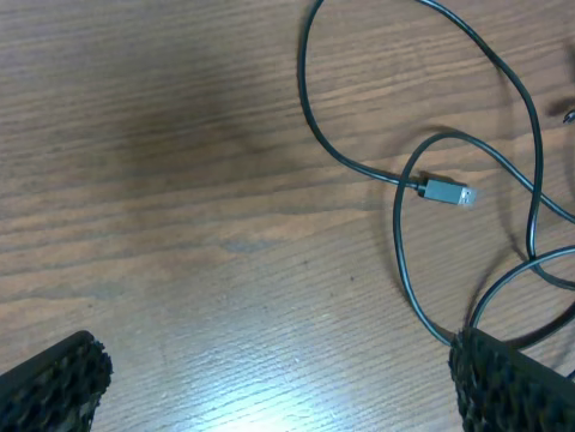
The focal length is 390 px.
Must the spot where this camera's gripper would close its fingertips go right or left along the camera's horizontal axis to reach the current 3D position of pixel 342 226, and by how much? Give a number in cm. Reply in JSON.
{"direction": "right", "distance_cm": 3.9}

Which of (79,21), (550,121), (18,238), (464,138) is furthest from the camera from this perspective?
(550,121)

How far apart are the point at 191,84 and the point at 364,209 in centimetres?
14.2

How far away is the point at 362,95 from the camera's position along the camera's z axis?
277mm

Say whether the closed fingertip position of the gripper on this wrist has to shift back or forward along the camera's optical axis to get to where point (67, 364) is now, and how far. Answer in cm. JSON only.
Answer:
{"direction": "back", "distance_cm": 1.7}

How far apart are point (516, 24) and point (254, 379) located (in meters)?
0.33

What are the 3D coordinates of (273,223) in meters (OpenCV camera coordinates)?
(-0.009, 0.005, 0.251)

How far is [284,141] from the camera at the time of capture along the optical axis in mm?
261

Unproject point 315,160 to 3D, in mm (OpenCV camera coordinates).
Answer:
(19, -37, 263)

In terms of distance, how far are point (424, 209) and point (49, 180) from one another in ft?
0.80

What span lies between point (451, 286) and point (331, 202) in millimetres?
101

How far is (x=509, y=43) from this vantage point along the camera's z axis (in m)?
0.31

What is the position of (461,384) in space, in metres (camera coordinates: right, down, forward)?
(0.041, 0.040, 0.092)

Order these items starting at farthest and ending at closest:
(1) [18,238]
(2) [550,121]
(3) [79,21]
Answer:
(2) [550,121] > (3) [79,21] > (1) [18,238]

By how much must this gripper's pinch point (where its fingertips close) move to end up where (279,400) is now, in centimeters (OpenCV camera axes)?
(-0.2, 7.8, 14.0)

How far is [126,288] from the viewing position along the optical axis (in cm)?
22.8

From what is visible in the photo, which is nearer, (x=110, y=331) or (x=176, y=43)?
(x=110, y=331)

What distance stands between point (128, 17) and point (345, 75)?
152 millimetres

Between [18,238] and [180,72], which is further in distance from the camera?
[180,72]

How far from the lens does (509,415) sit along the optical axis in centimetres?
7.7

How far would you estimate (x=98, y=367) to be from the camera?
92 mm

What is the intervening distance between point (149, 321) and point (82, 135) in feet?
0.40

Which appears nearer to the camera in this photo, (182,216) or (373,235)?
(182,216)

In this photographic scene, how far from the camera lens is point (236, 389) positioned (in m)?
0.23

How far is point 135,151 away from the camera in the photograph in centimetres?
24.2

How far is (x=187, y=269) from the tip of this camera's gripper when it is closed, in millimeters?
153

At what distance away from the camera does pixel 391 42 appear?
0.29 metres
